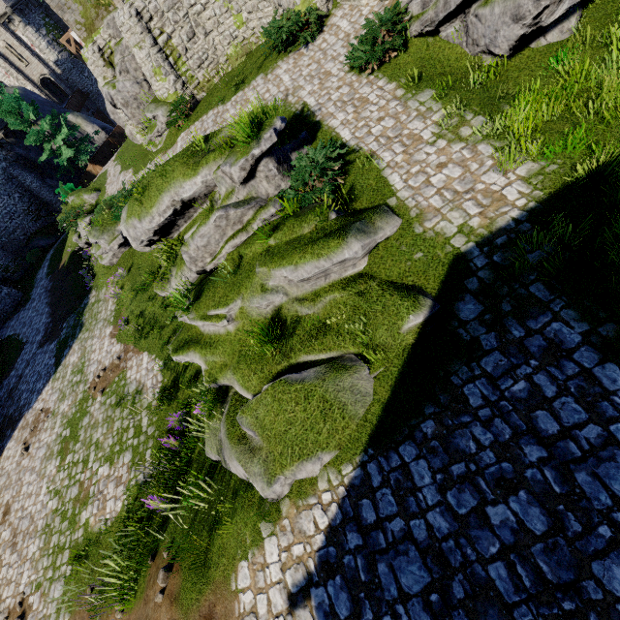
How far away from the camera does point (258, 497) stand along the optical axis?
18.5 ft

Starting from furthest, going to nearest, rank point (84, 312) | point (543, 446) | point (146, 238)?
point (84, 312) → point (146, 238) → point (543, 446)

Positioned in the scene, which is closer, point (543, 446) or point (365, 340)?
point (543, 446)

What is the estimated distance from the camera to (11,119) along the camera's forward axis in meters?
25.5

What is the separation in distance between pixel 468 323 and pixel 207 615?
21.7ft

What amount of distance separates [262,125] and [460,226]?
5775 millimetres

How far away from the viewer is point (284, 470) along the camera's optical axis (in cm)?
532

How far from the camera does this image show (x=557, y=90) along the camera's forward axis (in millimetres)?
6113

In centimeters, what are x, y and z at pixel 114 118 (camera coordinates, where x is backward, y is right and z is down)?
(-2338, -1472, -1443)

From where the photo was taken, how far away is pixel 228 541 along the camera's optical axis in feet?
18.6

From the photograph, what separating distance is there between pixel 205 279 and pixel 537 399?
8619mm

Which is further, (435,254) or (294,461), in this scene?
(435,254)

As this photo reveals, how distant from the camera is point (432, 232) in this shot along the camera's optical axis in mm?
6285

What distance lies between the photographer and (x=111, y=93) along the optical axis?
17312 millimetres

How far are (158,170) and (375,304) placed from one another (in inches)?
375

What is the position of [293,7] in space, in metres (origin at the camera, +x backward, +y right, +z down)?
(-12.53, -0.69, -12.24)

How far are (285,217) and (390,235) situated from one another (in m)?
2.77

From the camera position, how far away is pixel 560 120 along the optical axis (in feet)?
20.1

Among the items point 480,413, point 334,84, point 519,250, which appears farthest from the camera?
point 334,84

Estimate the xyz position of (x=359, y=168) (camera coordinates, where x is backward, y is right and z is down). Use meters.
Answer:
(-8.09, 1.30, -3.70)

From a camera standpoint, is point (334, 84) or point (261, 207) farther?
point (334, 84)

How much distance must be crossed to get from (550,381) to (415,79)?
8434 millimetres

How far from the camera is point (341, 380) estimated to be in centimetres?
555
